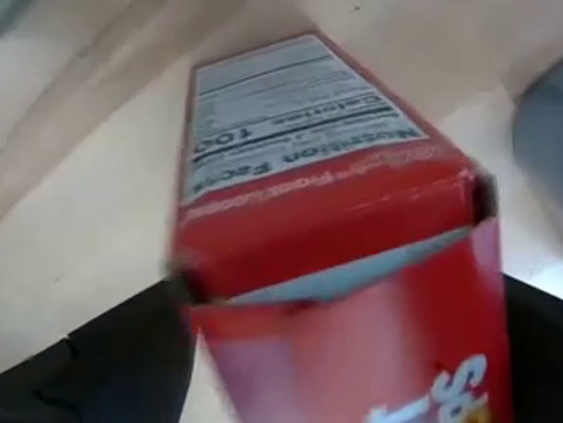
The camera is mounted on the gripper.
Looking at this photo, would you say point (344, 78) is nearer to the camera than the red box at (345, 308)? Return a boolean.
False

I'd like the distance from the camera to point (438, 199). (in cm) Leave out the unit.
6.2

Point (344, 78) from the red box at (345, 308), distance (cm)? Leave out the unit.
6.0

